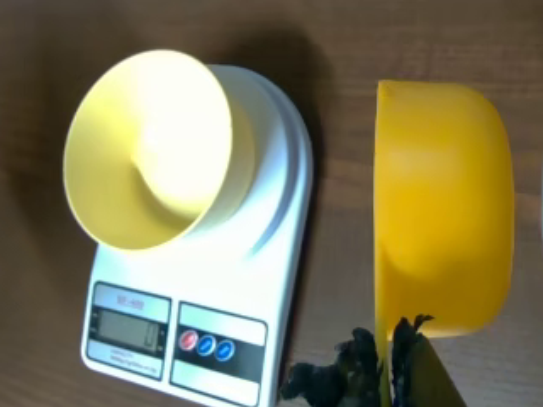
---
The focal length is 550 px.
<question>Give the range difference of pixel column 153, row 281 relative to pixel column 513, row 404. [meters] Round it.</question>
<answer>0.10 m.</answer>
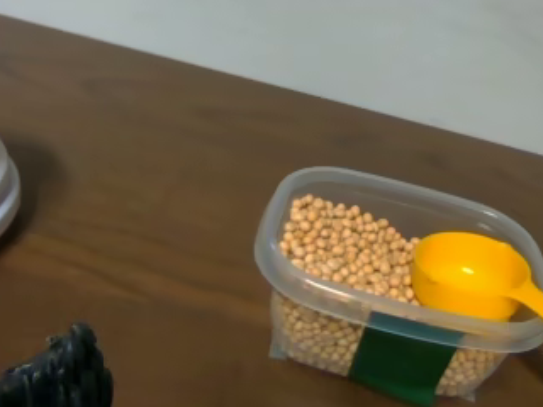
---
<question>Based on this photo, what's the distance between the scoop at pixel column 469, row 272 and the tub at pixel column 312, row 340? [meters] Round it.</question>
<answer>0.10 m.</answer>
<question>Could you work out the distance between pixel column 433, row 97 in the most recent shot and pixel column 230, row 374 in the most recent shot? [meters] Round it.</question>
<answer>0.41 m.</answer>
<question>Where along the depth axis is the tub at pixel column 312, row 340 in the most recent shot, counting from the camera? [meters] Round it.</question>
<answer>0.28 m.</answer>
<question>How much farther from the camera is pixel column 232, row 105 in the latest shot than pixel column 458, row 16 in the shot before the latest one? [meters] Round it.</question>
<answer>0.22 m.</answer>
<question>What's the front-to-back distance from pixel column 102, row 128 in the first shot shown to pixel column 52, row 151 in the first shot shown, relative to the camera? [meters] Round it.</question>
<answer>0.12 m.</answer>
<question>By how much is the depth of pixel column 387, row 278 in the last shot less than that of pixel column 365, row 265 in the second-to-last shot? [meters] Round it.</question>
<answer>0.06 m.</answer>
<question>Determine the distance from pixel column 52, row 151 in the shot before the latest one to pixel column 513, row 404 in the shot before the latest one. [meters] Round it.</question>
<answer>0.40 m.</answer>
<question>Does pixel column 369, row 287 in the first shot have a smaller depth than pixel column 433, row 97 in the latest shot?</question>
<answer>Yes.</answer>
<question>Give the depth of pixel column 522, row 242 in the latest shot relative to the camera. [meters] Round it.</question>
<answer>0.31 m.</answer>
